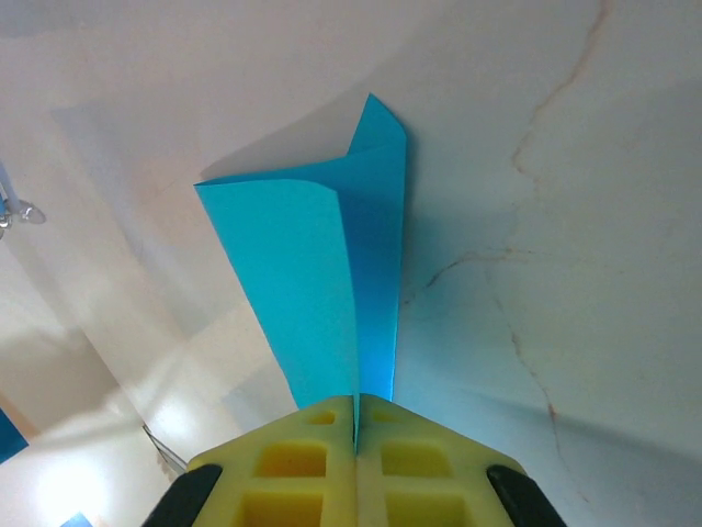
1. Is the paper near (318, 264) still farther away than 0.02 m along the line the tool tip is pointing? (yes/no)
Yes.
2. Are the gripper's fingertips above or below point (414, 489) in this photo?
Above.
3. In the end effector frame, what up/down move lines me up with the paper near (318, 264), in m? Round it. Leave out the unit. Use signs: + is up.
0.02
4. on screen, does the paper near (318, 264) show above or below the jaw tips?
Above.
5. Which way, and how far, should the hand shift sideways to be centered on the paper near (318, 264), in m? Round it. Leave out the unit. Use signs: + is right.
-0.01
